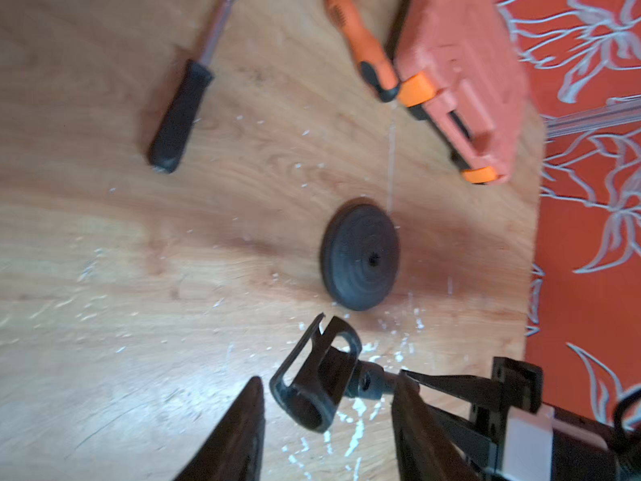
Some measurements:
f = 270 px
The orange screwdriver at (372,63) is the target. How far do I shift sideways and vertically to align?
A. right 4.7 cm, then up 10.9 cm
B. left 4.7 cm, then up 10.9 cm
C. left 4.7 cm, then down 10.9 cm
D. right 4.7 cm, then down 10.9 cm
A

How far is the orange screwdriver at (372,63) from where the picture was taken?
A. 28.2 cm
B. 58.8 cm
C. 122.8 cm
A

